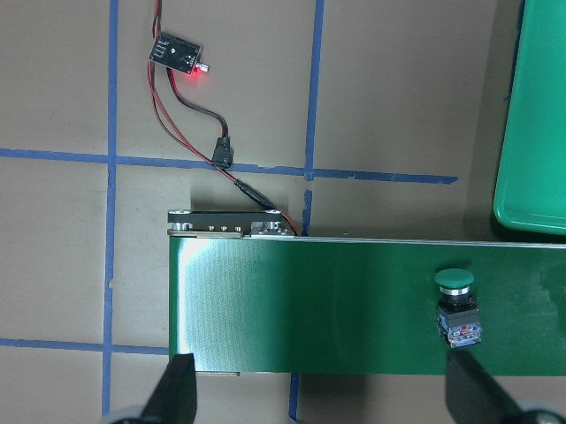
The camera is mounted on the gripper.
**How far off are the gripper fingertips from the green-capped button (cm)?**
Something like 32.0 cm.

